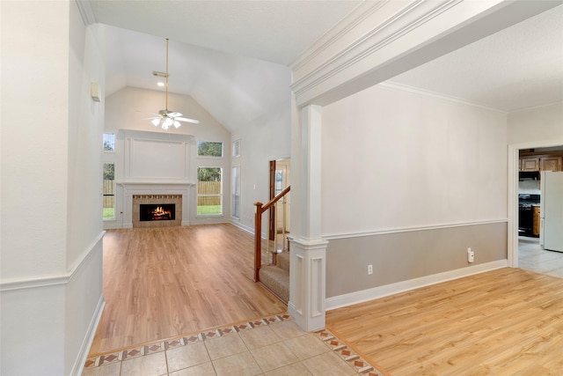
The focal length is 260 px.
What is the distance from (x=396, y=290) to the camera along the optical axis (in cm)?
340

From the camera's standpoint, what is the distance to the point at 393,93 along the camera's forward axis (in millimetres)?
3387

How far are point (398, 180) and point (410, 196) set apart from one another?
0.99 ft

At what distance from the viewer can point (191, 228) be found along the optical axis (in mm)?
8070

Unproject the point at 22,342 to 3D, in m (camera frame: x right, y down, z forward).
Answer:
(-1.44, 0.85, 1.46)

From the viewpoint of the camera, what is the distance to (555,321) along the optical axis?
2734 mm

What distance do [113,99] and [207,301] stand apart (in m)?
7.27

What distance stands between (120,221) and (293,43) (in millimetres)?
7749

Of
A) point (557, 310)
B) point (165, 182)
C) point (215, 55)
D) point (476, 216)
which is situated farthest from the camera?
point (165, 182)

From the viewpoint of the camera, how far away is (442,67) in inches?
115

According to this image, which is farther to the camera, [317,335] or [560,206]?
[560,206]

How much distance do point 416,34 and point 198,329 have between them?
9.48 ft

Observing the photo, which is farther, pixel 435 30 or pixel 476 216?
pixel 476 216

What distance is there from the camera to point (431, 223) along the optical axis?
12.2ft

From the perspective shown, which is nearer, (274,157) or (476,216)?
(476,216)

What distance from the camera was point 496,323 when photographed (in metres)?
2.69

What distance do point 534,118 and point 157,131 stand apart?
29.0ft

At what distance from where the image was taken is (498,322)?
2711 millimetres

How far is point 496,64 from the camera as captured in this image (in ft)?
9.32

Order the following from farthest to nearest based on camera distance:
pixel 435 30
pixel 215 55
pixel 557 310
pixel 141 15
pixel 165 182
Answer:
pixel 165 182
pixel 215 55
pixel 557 310
pixel 141 15
pixel 435 30

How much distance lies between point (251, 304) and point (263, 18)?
112 inches

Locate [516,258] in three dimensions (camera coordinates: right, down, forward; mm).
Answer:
(4044, 1209, 4527)

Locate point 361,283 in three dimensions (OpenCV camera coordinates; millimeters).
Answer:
(966, 1140, 3160)
